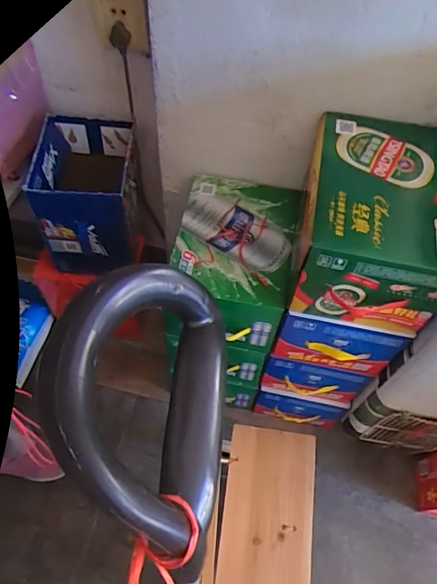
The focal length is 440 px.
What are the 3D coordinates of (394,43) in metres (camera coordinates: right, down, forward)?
(0.271, -0.381, 0.670)

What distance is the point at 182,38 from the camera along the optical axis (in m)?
0.70

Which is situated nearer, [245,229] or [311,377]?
[245,229]

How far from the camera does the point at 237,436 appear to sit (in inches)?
36.62

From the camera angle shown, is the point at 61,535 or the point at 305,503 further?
the point at 61,535

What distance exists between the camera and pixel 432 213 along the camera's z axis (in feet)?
1.98

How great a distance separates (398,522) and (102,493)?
1.06 metres

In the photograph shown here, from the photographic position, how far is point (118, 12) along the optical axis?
0.72 m

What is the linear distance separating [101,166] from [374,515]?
1.04 metres

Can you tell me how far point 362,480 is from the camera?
108.7 centimetres

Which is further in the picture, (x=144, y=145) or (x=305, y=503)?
(x=144, y=145)

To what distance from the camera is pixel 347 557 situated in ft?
3.30

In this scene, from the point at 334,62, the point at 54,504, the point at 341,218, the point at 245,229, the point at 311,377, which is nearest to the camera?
the point at 341,218

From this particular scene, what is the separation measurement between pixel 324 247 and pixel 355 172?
0.15 metres

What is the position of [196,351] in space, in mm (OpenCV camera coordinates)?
(-16, 44, 321)

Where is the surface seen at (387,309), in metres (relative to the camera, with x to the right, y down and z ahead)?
(0.250, 0.026, 0.642)

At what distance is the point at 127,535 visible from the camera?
0.99m

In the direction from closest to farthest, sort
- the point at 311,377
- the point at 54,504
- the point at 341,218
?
the point at 341,218 < the point at 311,377 < the point at 54,504

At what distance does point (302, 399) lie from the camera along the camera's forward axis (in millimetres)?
1009

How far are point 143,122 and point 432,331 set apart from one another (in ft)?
2.26

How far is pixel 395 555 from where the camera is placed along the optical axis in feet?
3.29

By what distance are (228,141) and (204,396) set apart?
618 millimetres

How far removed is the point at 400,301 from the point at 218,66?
0.48 m
